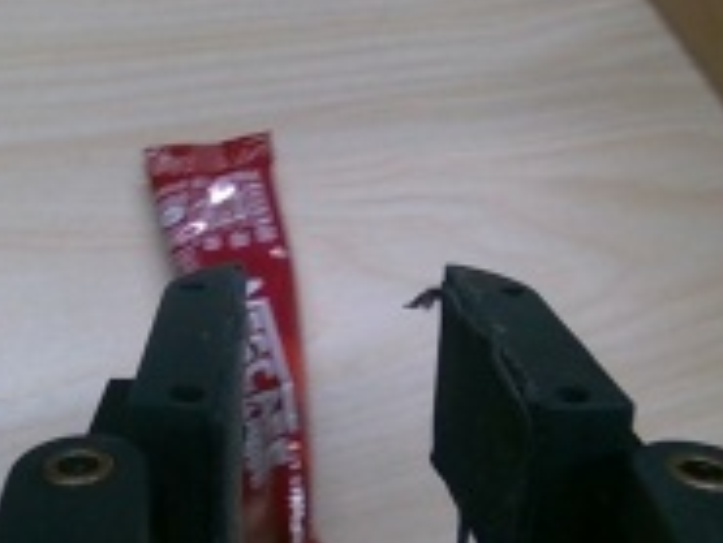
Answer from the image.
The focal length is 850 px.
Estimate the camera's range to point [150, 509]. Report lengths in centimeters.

approximately 6.8 cm

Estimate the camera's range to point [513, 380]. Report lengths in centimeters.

approximately 7.8 cm

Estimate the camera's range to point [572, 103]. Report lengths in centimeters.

approximately 21.2 cm

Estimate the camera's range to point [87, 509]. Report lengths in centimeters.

approximately 6.4 cm

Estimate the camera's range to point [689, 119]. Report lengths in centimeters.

approximately 21.5 cm

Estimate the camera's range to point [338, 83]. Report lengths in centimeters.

approximately 20.4 cm

